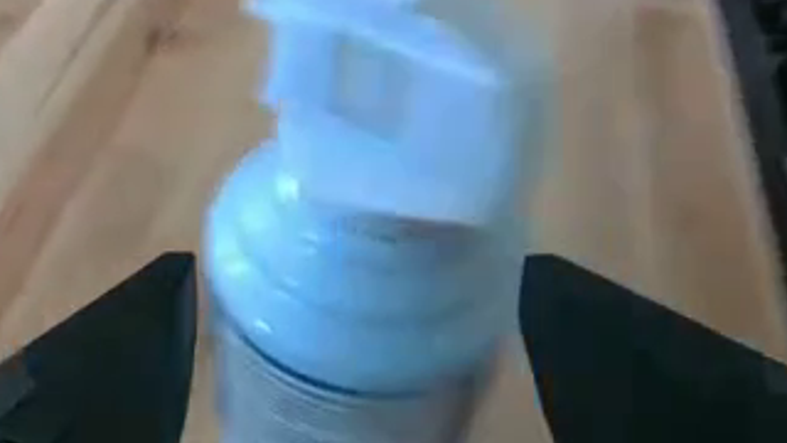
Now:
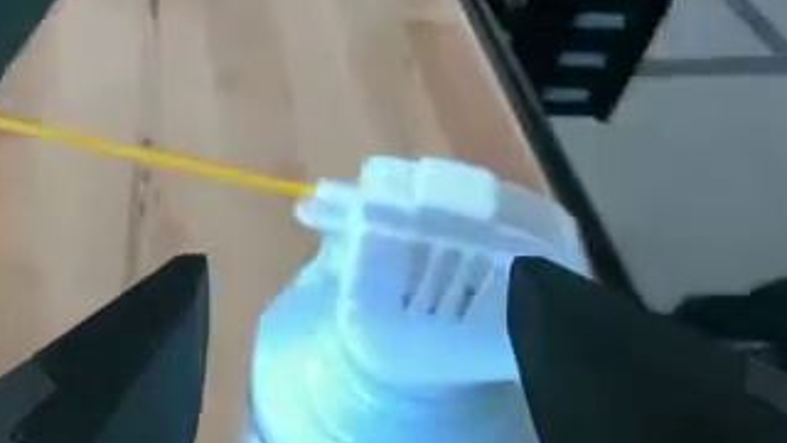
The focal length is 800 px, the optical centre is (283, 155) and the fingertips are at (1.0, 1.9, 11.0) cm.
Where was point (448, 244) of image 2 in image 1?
[370, 34]
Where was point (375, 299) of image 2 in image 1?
[302, 98]
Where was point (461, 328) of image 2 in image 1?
[398, 151]
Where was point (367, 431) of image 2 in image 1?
[316, 275]
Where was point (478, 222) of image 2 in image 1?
[401, 9]
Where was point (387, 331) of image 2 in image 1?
[318, 142]
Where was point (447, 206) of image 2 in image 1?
out of view
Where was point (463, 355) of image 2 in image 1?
[410, 185]
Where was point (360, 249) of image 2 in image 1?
[289, 40]
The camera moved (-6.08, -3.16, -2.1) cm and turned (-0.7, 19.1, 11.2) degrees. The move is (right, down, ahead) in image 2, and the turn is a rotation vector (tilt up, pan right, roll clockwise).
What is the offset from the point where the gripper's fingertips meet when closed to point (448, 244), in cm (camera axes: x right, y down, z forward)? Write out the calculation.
In image 1: (370, 34)
Lens distortion: small
Without the rotation = (370, 34) rotated by (0.7, -19.1, -11.2) degrees = (74, 33)
Parallax in x = 74 - 448 = -374 px
Pixels from centre = 74 - 283 = -209 px
Depth = (focal length * move right - pixels from centre * move ahead) / parallax = (800 * (-6.08) - (-209) * (-2.1)) / (-374) = (-4864 - 438.9) / (-374) = -5302.9 / (-374) = 14.2 cm
Right of the camera = (x - centre x) * depth / focal length = (448 - 283) * 14.2 / 800 = 2.9 cm
Down from the camera = (y - centre y) * depth / focal length = (244 - 155) * 14.2 / 800 = 1.6 cm
Offset = (right, down, depth) - fingertips = (2.9, 1.6, 14.2) - (1.0, 1.9, 11.0) = (1.9, -0.3, 3.2) cm
Would closing now pinch that exact spot? no
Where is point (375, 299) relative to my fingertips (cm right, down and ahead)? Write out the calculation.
In image 1: (302, 98)
Lens distortion: small
Without the rotation = (302, 98) rotated by (0.7, -19.1, -11.2) degrees = (15, 109)
Parallax in x = 15 - 375 = -360 px
Pixels from centre = 15 - 283 = -268 px
Depth = (focal length * move right - pixels from centre * move ahead) / parallax = (800 * (-6.08) - (-268) * (-2.1)) / (-360) = (-4864 - 562.8) / (-360) = -5426.8 / (-360) = 15.1 cm
Right of the camera = (x - centre x) * depth / focal length = (375 - 283) * 15.1 / 800 = 1.7 cm
Down from the camera = (y - centre y) * depth / focal length = (299 - 155) * 15.1 / 800 = 2.7 cm
Offset = (right, down, depth) - fingertips = (1.7, 2.7, 15.1) - (1.0, 1.9, 11.0) = (0.7, 0.8, 4.1) cm
Would closing now pinch that exact spot? no
